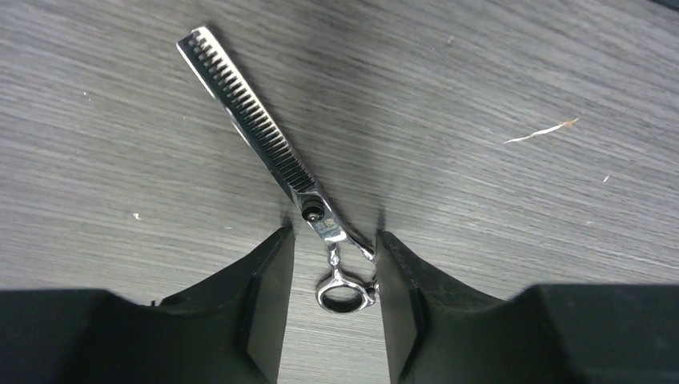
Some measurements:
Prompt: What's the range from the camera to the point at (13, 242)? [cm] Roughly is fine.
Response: 15 cm

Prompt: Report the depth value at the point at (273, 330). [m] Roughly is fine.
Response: 0.10 m

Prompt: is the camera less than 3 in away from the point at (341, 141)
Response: Nope

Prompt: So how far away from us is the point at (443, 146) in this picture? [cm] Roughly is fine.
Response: 13 cm

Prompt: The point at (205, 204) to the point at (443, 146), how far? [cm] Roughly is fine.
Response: 10 cm

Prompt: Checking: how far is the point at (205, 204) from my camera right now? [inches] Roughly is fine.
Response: 5 in

